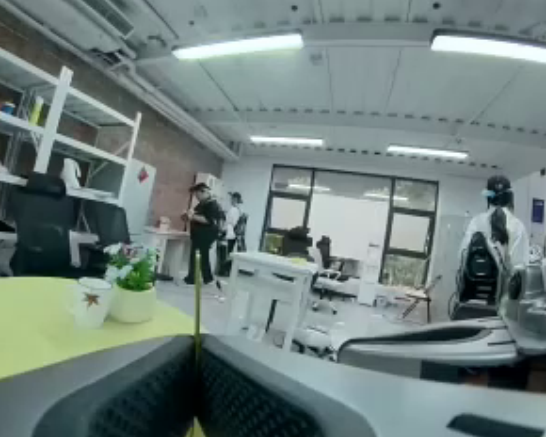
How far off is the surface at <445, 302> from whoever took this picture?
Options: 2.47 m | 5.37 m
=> 5.37 m
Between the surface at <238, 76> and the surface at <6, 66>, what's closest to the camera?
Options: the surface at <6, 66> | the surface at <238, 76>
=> the surface at <6, 66>
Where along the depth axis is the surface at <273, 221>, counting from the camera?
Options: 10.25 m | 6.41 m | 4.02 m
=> 6.41 m
